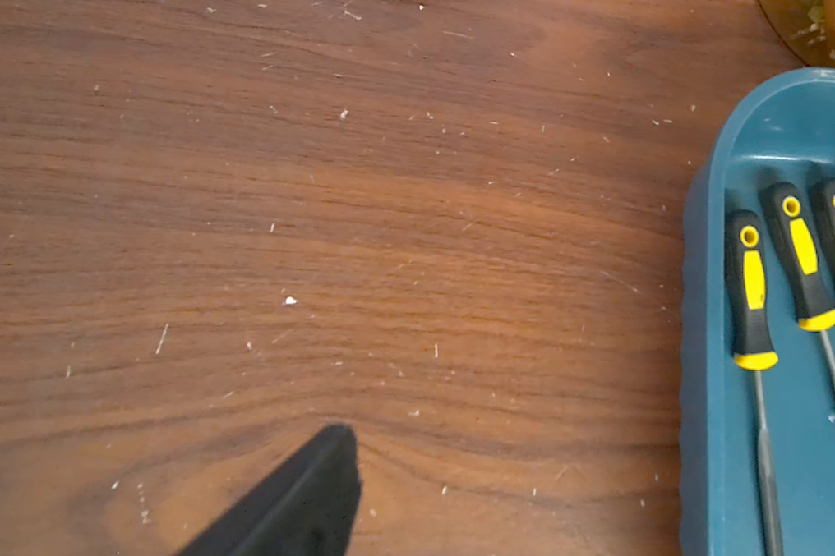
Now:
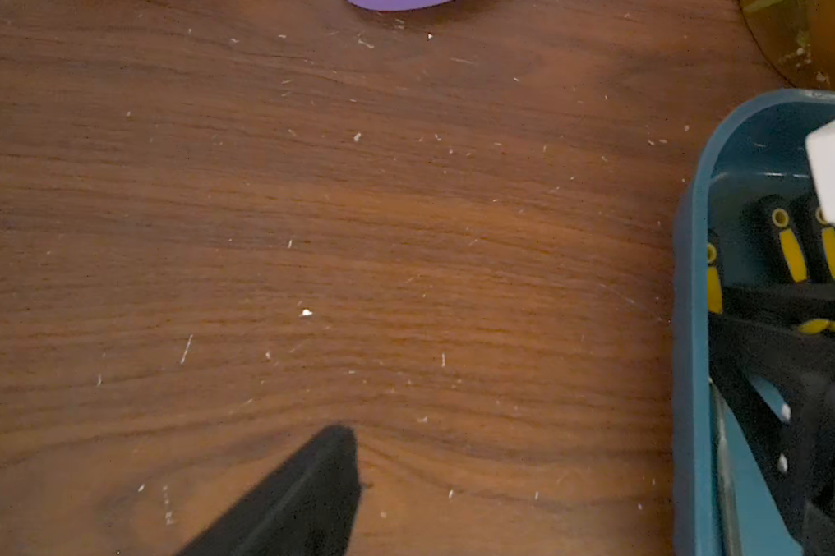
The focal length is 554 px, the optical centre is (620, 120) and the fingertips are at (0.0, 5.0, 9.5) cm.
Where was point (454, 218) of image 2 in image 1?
[448, 201]
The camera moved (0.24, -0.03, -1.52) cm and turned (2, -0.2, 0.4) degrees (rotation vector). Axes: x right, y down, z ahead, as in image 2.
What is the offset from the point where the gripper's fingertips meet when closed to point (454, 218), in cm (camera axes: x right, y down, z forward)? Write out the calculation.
Match in image 1: (448, 201)
Lens distortion: small
Corrected for the turn = (448, 201) rotated by (-2, 0.2, -0.4) degrees = (450, 222)
Disparity in x = 450 - 454 = -4 px, too small to triangulate
Depth by eye ≈ 24.9 cm
Right of the camera ≈ -7.4 cm
Down from the camera ≈ 4.1 cm
From the fingertips = (right, down, depth) - fingertips = (-7.4, 4.1, 24.9) - (0.0, 5.0, 9.5) = (-7.4, -0.9, 15.4) cm
Between the fingers? no
